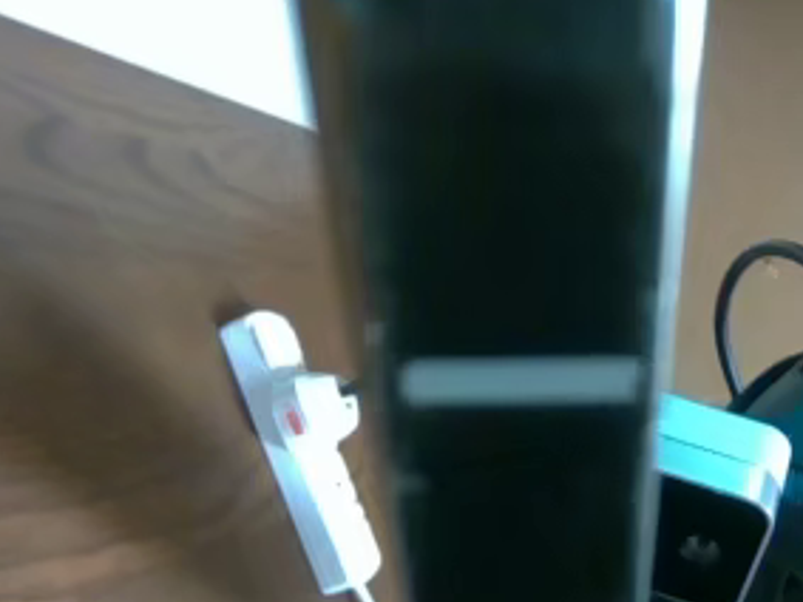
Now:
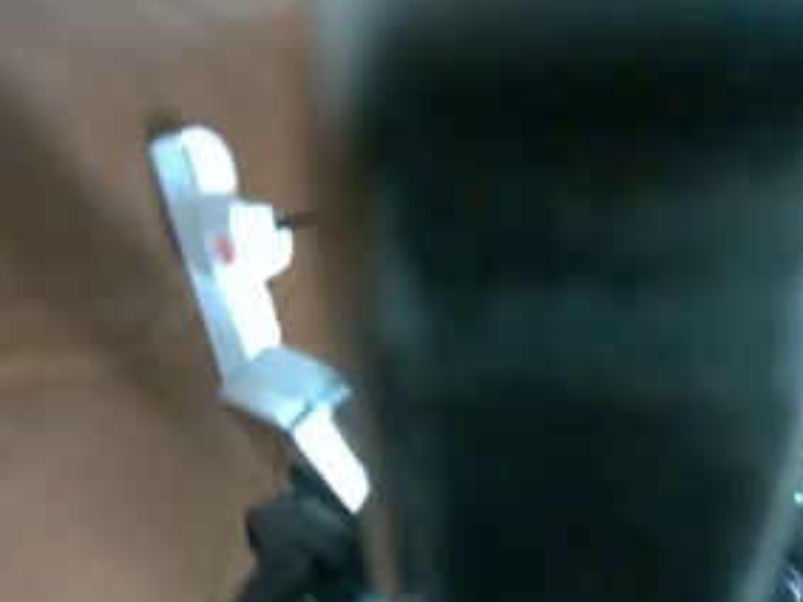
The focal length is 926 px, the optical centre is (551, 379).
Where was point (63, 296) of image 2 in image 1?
[143, 487]
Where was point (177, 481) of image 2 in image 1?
out of view
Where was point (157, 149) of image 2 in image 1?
[226, 333]
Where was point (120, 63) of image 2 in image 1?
[186, 260]
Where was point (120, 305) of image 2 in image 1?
[197, 487]
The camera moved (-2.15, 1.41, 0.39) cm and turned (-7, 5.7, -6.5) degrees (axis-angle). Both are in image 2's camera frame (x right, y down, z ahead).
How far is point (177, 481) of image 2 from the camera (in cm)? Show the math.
In image 1: out of view, so can't triangulate
Depth ≈ 55.5 cm
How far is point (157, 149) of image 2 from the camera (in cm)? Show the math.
In image 1: (226, 333)
Lens distortion: small
Corrected for the turn = (226, 333) rotated by (7, -5.7, 6.5) degrees = (127, 170)
Parallax in x = 127 - 157 = -30 px
Pixels from centre = 127 - 551 = -424 px
Depth = (focal length · move right - pixels from centre · move ahead) / parallax = (926 · (-2.15) - (-424) · 0.39) / (-30) = (-1990.9 - (-165.36)) / (-30) = -1825.54 / (-30) = 60.9 cm
